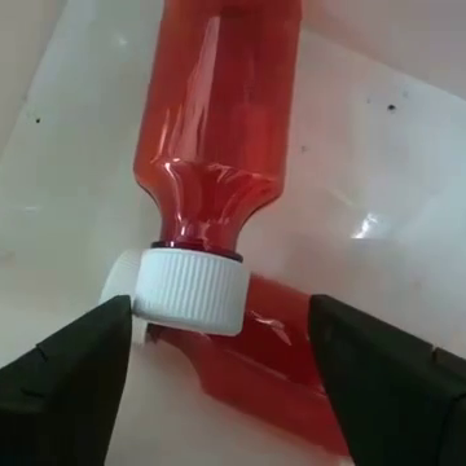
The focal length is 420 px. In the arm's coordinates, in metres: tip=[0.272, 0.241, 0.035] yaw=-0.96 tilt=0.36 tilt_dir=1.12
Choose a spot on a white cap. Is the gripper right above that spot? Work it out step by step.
White cap: pixel (188, 285)
Going straight down, the gripper lands at: (223, 310)
Error right in the picture ≈ -0.008 m
Error up in the picture ≈ 0.007 m
Picture right, in the arm's axes = (cos(yaw), sin(yaw)) = (cos(-0.96), sin(-0.96)) = (0.574, -0.819)
Picture up, in the arm's axes = (-sin(yaw), cos(yaw)) = (0.819, 0.574)
Move = error right × picture right + error up × picture up = -0.008 × (0.574, -0.819) + 0.007 × (0.819, 0.574) = (0.001, 0.011) m
Target = tip + move = (0.272, 0.241) + (0.001, 0.011) = (0.273, 0.252) m
Distance to move = √(0.001² + 0.011²) = 0.011 m
Lined up (within 0.02 m)? 0.011 < 0.02, so yes
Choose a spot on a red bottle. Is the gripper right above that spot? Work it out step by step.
Red bottle: pixel (212, 117)
Going straight down, the gripper lands at: (223, 310)
Error right in the picture ≈ -0.004 m
Error up in the picture ≈ 0.050 m
Picture right, in the arm's axes = (cos(yaw), sin(yaw)) = (cos(-0.96), sin(-0.96)) = (0.574, -0.819)
Picture up, in the arm's axes = (-sin(yaw), cos(yaw)) = (0.819, 0.574)
Move = error right × picture right + error up × picture up = -0.004 × (0.574, -0.819) + 0.050 × (0.819, 0.574) = (0.039, 0.032) m
Target = tip + move = (0.272, 0.241) + (0.039, 0.032) = (0.311, 0.273) m
Distance to move = √(0.039² + 0.032²) = 0.050 m
Lined up (within 0.02 m)? 0.050 ≥ 0.02, so no
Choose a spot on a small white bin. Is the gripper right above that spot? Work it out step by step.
Small white bin: pixel (414, 194)
Going straight down, the gripper lands at: (223, 310)
Error right in the picture ≈ 0.061 m
Error up in the picture ≈ 0.032 m
Picture right, in the arm's axes = (cos(yaw), sin(yaw)) = (cos(-0.96), sin(-0.96)) = (0.574, -0.819)
Picture up, in the arm's axes = (-sin(yaw), cos(yaw)) = (0.819, 0.574)
Move = error right × picture right + error up × picture up = 0.061 × (0.574, -0.819) + 0.032 × (0.819, 0.574) = (0.061, -0.032) m
Target = tip + move = (0.272, 0.241) + (0.061, -0.032) = (0.333, 0.209) m
Distance to move = √(0.061² + (-0.032)²) = 0.069 m
Lined up (within 0.02 m)? 0.069 ≥ 0.02, so no
